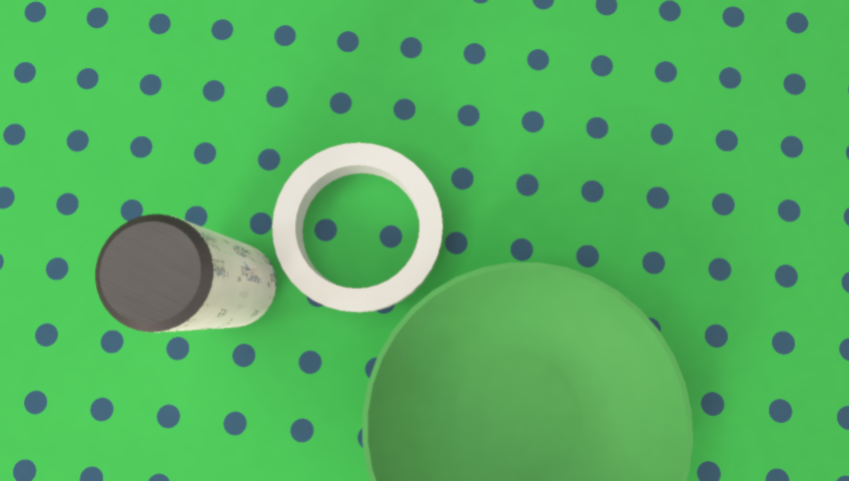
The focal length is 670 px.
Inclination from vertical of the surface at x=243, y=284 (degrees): 0
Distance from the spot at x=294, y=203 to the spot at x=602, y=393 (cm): 22.2
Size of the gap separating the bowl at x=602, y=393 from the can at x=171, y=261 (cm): 7.6
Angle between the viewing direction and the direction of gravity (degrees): 6
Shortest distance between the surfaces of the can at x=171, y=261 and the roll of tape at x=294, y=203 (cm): 0.9
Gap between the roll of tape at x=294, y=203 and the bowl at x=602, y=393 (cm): 1.6
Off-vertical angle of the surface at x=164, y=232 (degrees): 90
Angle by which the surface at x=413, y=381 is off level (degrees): 38
